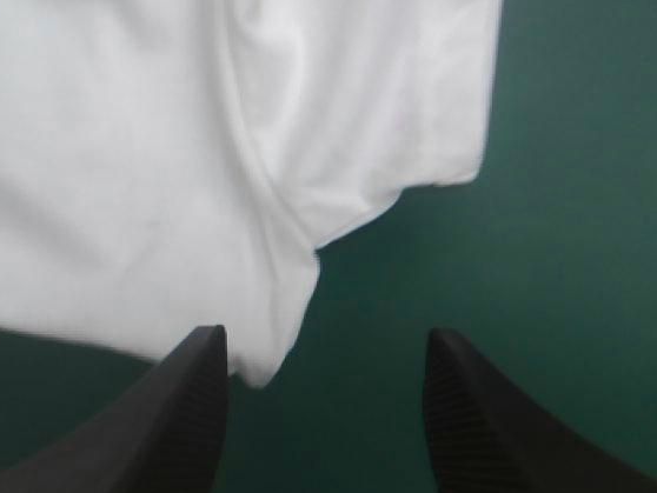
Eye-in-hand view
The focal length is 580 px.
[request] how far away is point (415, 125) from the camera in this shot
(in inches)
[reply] ~8 inches
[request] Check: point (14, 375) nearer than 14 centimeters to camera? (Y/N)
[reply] N
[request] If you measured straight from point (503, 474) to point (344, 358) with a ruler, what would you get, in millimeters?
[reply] ~143 millimeters
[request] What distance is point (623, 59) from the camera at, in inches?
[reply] ~8 inches
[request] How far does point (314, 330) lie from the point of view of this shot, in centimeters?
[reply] ~22 centimeters
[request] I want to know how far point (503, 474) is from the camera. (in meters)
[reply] ~0.08 meters
